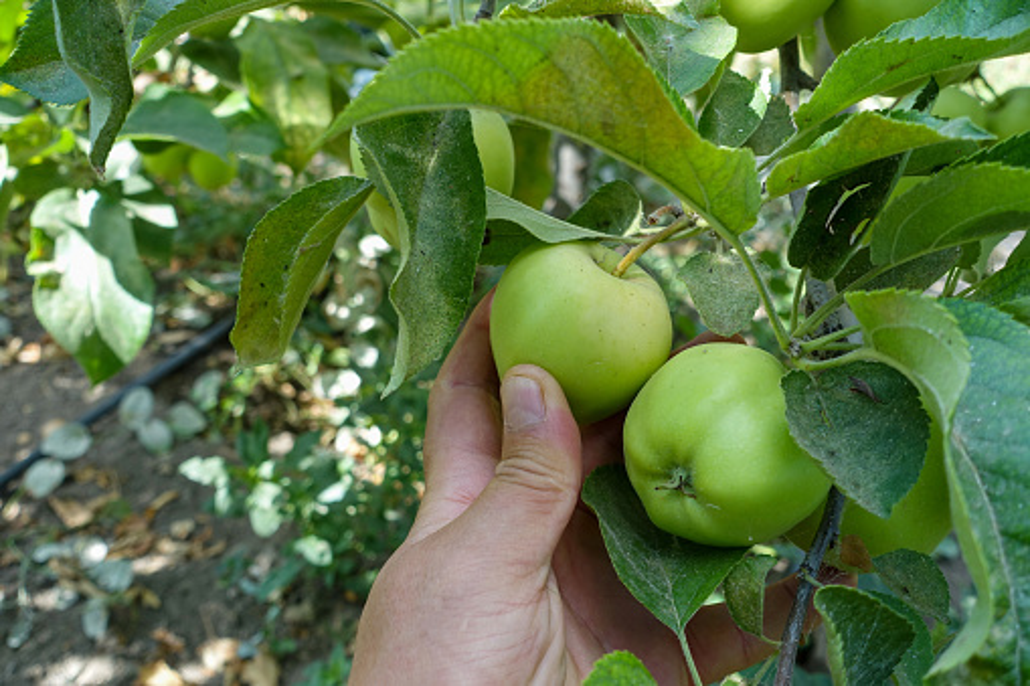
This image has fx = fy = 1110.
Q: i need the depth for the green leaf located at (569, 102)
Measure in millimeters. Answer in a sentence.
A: The green leaf located at (569, 102) has a depth from the camera of 291 mm.
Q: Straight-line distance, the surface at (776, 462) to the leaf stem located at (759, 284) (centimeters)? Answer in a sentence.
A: A straight line from the surface at (776, 462) to the leaf stem located at (759, 284) would be 5 cm long.
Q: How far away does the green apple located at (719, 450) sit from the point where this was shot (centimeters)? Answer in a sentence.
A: Relative to the camera, the green apple located at (719, 450) sits at a depth of 34 cm.
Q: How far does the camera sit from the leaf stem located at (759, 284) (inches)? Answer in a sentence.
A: Along the camera's viewing axis, the leaf stem located at (759, 284) is 13 in out.
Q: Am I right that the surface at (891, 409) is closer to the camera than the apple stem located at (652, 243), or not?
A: yes
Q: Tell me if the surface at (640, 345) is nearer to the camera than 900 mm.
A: yes
